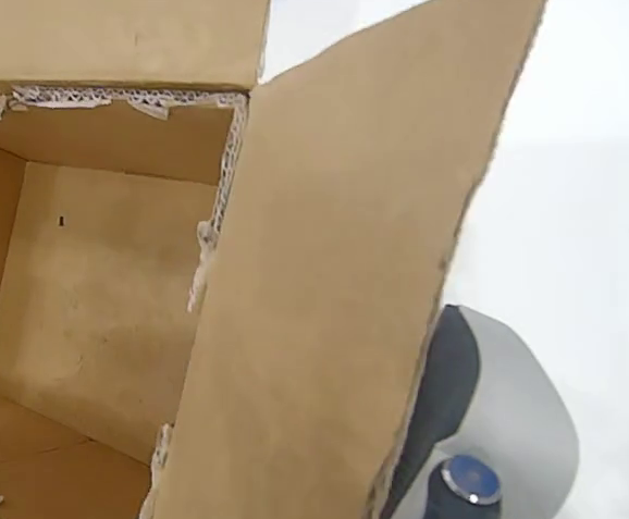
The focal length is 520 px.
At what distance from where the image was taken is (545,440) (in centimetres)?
8.6

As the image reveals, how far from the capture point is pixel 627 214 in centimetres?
31.5

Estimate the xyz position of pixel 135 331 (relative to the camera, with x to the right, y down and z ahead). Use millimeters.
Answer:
(-135, 56, 387)

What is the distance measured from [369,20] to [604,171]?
0.17 metres

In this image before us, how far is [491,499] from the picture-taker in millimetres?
76

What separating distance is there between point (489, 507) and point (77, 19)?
258mm

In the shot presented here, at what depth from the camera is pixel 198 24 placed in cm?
21.8

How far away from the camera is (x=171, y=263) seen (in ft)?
1.26

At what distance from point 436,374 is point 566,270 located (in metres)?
0.25

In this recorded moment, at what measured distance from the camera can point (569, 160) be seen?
326 millimetres

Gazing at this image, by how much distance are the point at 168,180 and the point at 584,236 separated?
0.27 m

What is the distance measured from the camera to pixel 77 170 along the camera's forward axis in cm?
41.7

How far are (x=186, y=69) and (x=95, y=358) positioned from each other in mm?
265

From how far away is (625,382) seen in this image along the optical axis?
30.7cm

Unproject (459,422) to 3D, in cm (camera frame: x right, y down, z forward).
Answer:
(2.2, 2.5, 8.6)

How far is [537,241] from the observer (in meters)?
0.33

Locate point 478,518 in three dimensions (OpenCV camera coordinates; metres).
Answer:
(0.021, 0.034, 0.074)

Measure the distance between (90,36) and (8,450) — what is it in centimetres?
27.5
